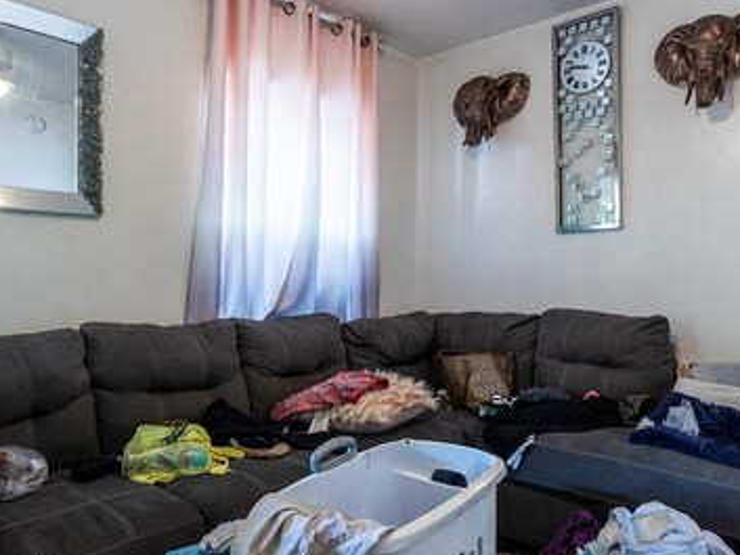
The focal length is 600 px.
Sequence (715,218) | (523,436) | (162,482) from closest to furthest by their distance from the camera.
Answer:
(162,482)
(523,436)
(715,218)

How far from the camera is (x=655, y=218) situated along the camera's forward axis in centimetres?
296

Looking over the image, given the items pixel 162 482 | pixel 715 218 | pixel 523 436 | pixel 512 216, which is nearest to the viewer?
pixel 162 482

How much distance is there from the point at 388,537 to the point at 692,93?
8.93ft

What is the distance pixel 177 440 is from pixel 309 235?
1.35m

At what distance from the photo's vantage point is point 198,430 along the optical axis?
200 cm

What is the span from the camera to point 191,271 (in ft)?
8.56

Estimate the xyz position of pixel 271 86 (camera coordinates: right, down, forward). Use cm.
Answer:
(-48, -92, 288)

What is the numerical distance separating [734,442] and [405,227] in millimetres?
2248

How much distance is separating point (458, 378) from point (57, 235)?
1815mm

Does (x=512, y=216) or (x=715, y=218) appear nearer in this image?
(x=715, y=218)

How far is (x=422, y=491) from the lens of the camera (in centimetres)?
133

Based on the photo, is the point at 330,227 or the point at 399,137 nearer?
the point at 330,227

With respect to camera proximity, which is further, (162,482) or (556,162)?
(556,162)

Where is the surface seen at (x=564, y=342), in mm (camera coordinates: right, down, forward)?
(911, 305, 2805)

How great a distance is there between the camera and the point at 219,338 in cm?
237

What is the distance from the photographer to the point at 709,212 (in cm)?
280

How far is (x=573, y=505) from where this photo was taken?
210cm

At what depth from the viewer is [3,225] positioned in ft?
6.90

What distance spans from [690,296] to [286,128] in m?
2.11

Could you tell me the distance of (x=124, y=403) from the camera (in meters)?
2.04

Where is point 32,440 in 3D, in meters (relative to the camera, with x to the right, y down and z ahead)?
(-1.03, 0.50, 1.82)

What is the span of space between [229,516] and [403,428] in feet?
2.91
